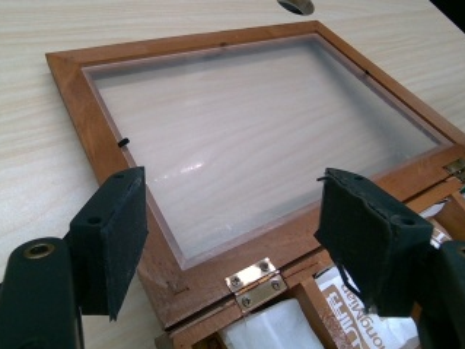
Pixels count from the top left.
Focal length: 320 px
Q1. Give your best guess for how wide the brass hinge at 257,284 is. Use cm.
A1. The span of the brass hinge at 257,284 from edge to edge is 1.5 centimetres.

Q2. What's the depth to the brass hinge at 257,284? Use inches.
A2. Seen from the camera, the brass hinge at 257,284 lies at a depth of 5.3 inches.

